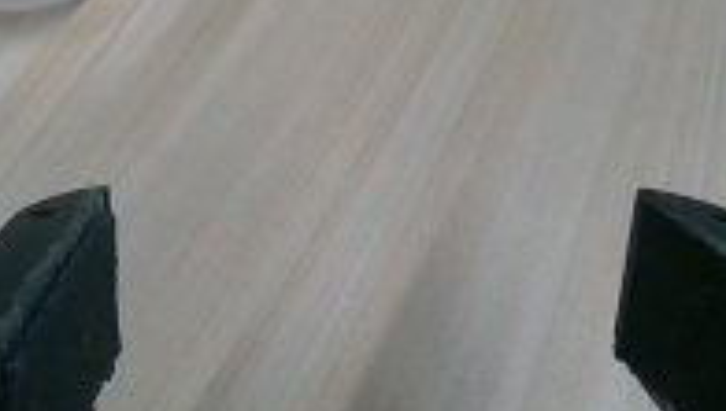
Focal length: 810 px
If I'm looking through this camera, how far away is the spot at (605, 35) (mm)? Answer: I'd say 191 millimetres.
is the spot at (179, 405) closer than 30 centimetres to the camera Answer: yes
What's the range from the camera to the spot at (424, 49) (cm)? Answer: Depth: 17.8 centimetres.
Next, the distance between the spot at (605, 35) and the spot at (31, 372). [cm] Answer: It comes to 15.8 centimetres.
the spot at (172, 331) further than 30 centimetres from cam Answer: no
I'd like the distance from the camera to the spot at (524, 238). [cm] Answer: About 15.8 centimetres from the camera.
